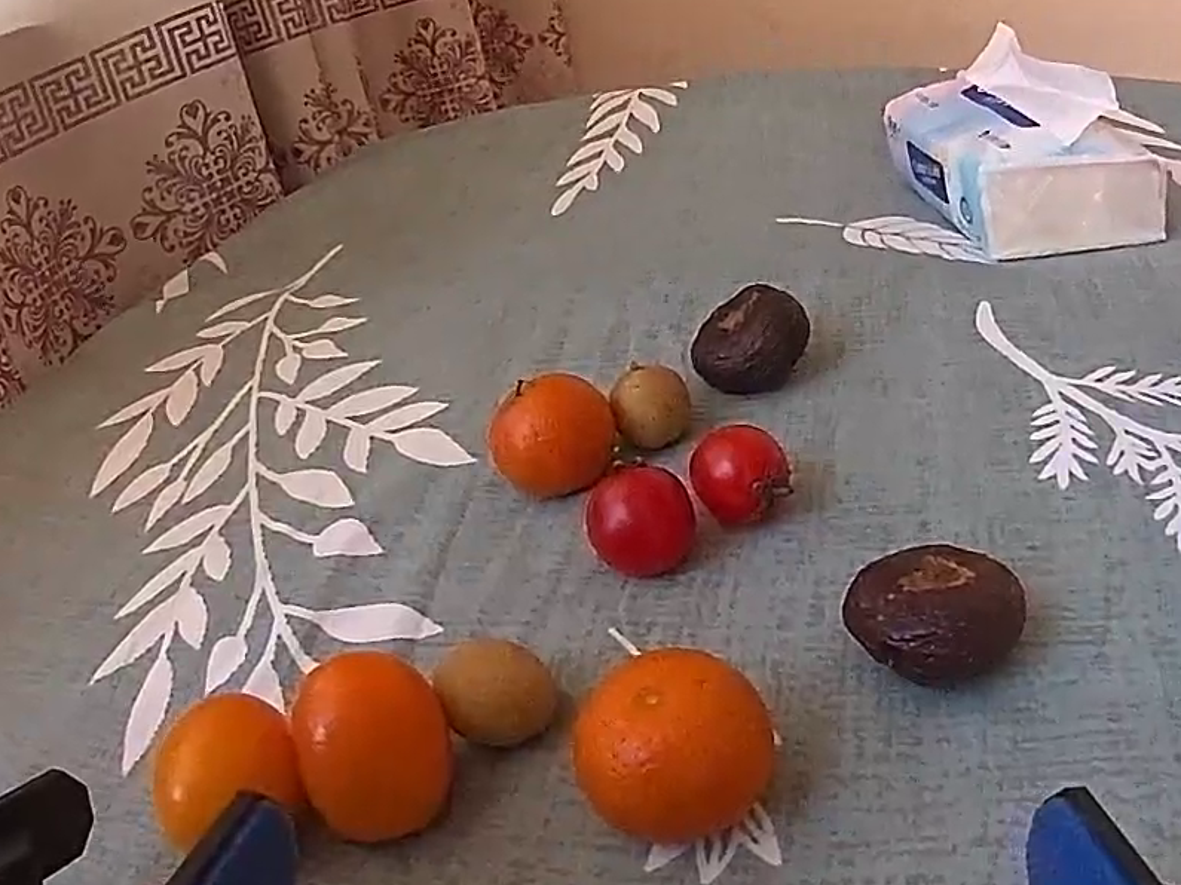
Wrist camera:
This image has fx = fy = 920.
Laying a cloth over one half of the frame, left or right, which half leaves the tissue box at (1006, 178) uncovered?

left

To set a cup down as far from the tissue box at (1006, 178) as possible, which side of the image should it go on, left or right?

left

